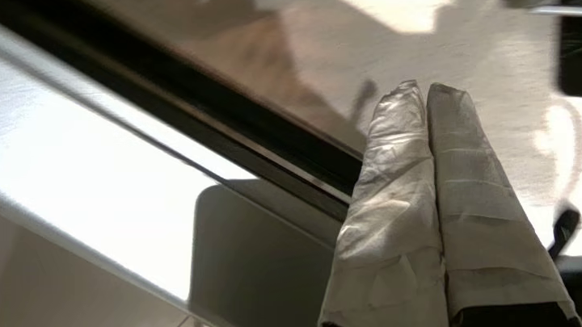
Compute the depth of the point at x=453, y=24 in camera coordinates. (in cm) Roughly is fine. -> The depth is 37 centimeters.
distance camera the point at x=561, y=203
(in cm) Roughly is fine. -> Maybe 37 centimeters.
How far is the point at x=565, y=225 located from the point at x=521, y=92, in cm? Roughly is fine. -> About 11 centimeters apart.
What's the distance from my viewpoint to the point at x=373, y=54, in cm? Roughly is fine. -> I'd say 38 centimeters.
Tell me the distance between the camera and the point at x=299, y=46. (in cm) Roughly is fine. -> It's roughly 39 centimeters from the lens.
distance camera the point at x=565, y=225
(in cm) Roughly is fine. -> The point at x=565, y=225 sits about 37 centimeters away.
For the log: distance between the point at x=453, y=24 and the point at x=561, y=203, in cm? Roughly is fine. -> It comes to 16 centimeters.
